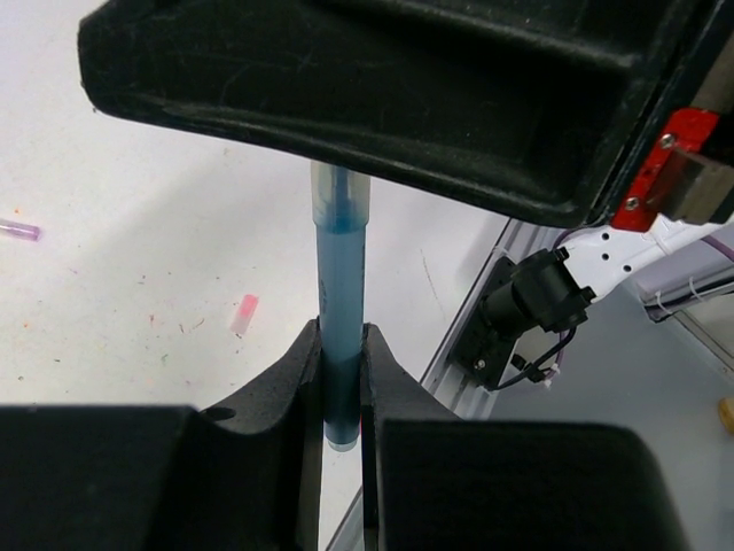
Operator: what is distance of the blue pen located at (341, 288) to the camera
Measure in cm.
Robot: It's about 10.6 centimeters away.
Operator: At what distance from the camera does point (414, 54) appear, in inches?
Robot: Its depth is about 2.6 inches.
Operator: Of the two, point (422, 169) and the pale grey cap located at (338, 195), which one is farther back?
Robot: The pale grey cap located at (338, 195) is further.
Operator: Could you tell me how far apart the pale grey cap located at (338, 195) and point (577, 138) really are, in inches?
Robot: My estimate is 1.8 inches.
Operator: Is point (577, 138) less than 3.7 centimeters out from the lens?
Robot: No.
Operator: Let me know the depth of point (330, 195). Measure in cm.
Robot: The depth is 9.4 centimeters.
